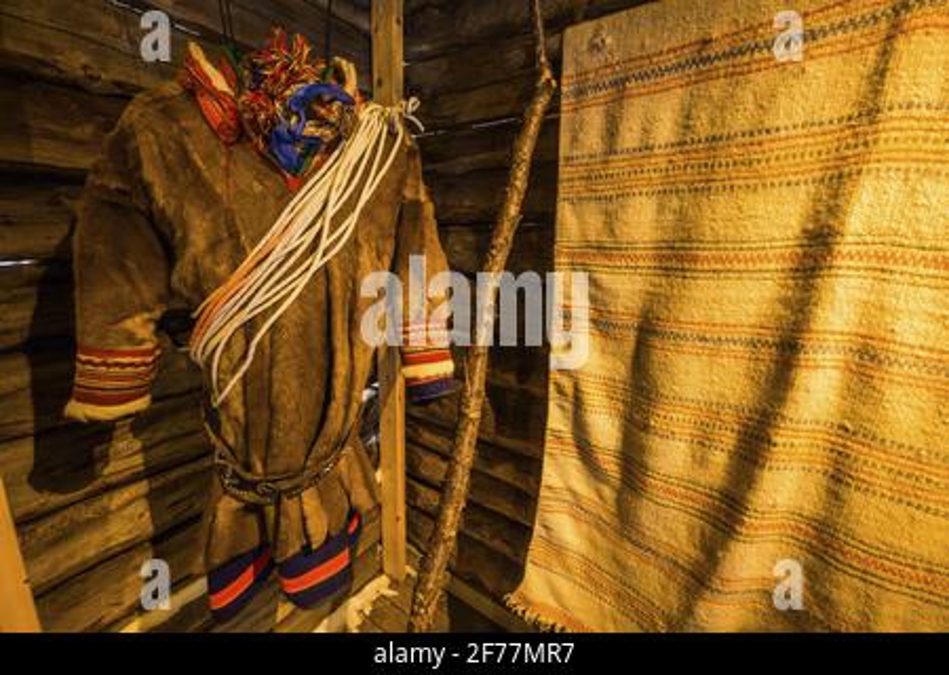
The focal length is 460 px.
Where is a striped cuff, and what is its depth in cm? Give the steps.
Pixel: (321, 568)
Opposite edges: (289, 598), (361, 524)
Size in the image = √((361 - 289)² + (598 - 524)²) = 103 px
True size ≈ 21.8 cm
Distance from the camera = focal length · true size / size in the image = 460 · 21.8 / 103 = 97.4 cm
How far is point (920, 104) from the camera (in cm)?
73.1
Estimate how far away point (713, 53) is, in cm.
87.6
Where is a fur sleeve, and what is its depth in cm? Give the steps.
Pixel: (418, 294)
Opposite edges: (412, 146), (429, 399)
Size in the image = √((429 - 412)² + (399 - 146)²) = 254 px
True size ≈ 54.8 cm
Distance from the camera = focal length · true size / size in the image = 460 · 54.8 / 254 = 99.2 cm
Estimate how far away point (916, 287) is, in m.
0.76
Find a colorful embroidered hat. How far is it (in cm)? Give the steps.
Pixel: (277, 102)
Opposite edges: (182, 72), (353, 125)
Size in the image = √((353 - 182)² + (125 - 72)²) = 179 px
True size ≈ 31.7 cm
Distance from the camera = focal length · true size / size in the image = 460 · 31.7 / 179 = 81.5 cm
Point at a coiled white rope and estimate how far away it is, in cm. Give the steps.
Pixel: (298, 241)
Opposite edges: (203, 365), (410, 100)
Size in the image = √((410 - 203)² + (365 - 100)²) = 336 px
True size ≈ 61.7 cm
Distance from the camera = focal length · true size / size in the image = 460 · 61.7 / 336 = 84.5 cm
